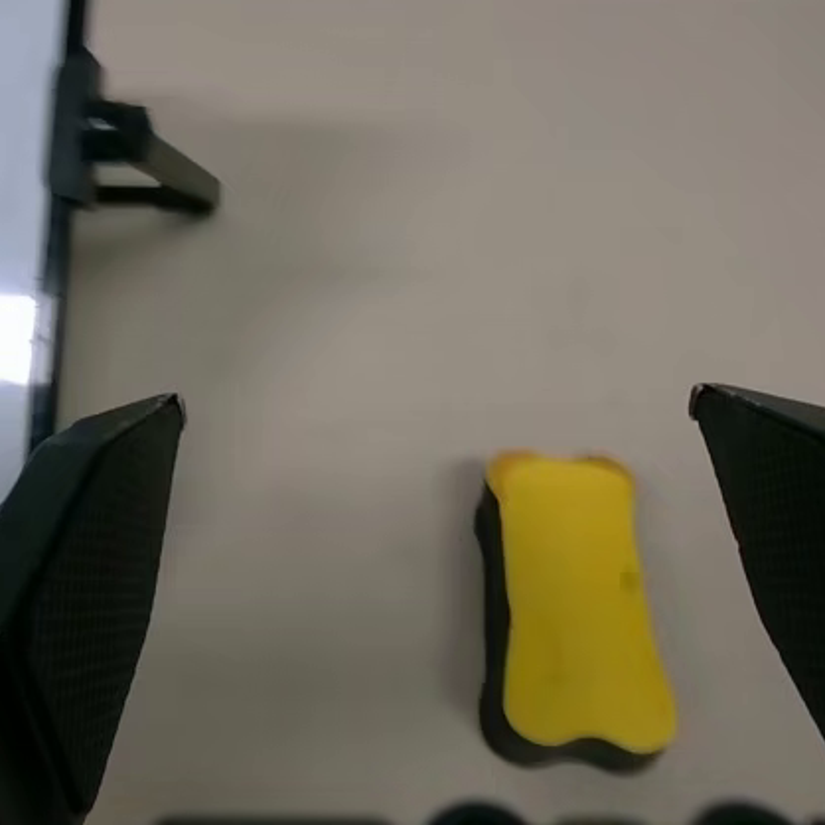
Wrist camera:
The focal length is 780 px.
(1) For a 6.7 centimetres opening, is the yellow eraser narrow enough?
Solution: yes
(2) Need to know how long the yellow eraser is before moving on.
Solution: About 7.8 centimetres.
